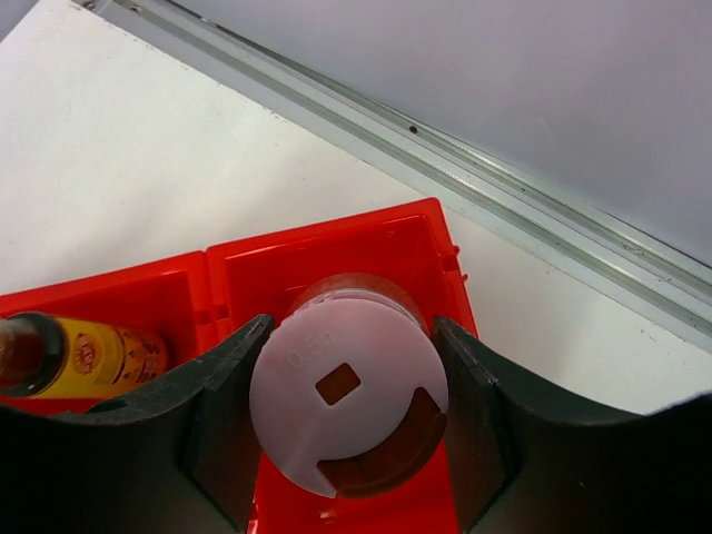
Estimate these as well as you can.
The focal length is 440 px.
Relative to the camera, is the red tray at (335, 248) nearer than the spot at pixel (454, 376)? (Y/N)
N

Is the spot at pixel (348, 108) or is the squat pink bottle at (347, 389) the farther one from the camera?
The spot at pixel (348, 108) is the more distant one.

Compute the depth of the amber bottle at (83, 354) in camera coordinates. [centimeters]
19.4 centimeters, roughly.

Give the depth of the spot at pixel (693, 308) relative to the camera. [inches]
The camera is 11.0 inches from the spot at pixel (693, 308).

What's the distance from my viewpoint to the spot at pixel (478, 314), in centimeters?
Depth: 27.4 centimeters.

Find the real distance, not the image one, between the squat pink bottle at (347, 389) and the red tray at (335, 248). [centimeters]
13.3 centimeters or so.

